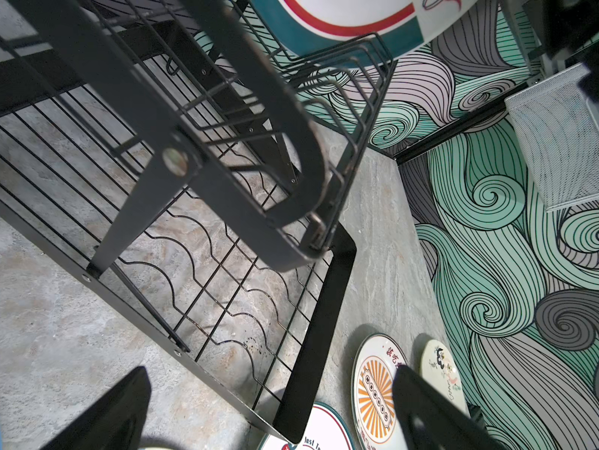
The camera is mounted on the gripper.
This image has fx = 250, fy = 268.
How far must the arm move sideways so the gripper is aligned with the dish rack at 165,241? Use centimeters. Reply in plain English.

The lateral move that lines the hand up with the dish rack at 165,241 is 12.2cm left.

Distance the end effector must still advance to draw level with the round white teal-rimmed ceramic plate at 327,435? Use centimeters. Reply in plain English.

Along the tool axis, the round white teal-rimmed ceramic plate at 327,435 sits beyond the tool tip by 12.8cm.

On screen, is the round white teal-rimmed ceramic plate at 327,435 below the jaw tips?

Yes.

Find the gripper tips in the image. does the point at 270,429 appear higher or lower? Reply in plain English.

The point at 270,429 is lower in the image.

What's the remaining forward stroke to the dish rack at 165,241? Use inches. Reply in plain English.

The forward offset of the dish rack at 165,241 from the gripper's fingertips along the gripper's axis is 7.5in.

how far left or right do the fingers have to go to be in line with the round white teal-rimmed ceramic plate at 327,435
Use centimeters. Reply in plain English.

The off-center distance of the round white teal-rimmed ceramic plate at 327,435 from the gripper centerline is 7.8cm right.

